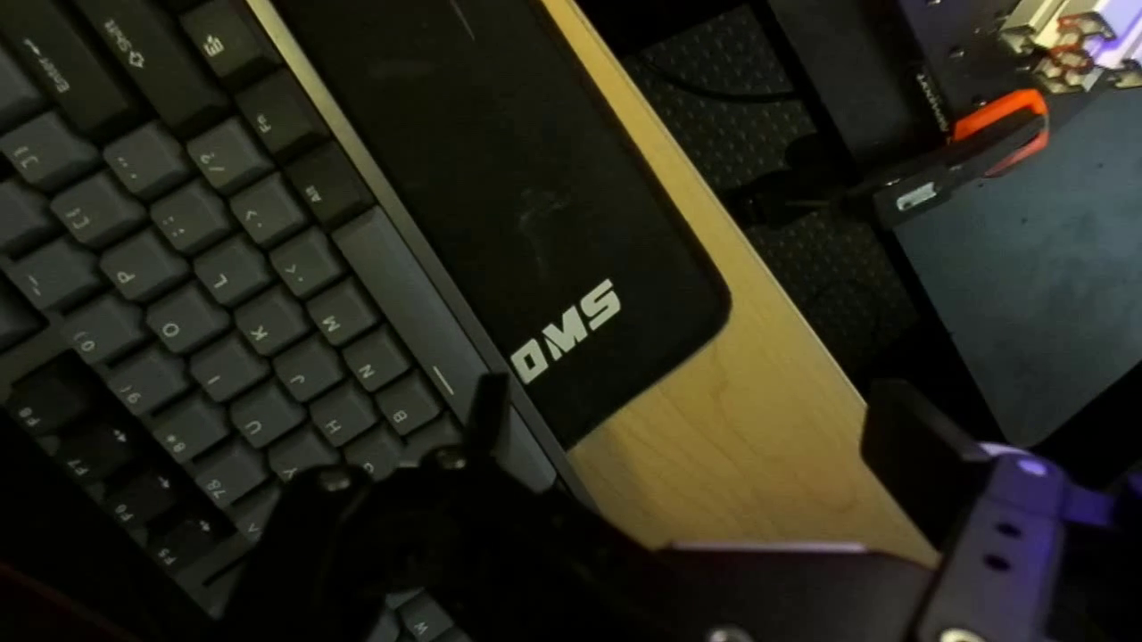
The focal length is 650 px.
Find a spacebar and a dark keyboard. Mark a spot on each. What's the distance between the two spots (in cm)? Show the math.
Spacebar: at (401, 299), depth: about 21.1 cm
Dark keyboard: at (224, 311), depth: about 20.1 cm
Difference across the image: about 5.1 cm
Depth difference = 21.1 - 20.1 = 1.0 cm
Distance = sqrt(difference across the image^2 + depth difference^2) = sqrt(5.1^2 + 1.0^2) = 5.2 cm
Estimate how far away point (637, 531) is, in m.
0.287
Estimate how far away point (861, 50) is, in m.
0.287
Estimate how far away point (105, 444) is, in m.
0.194
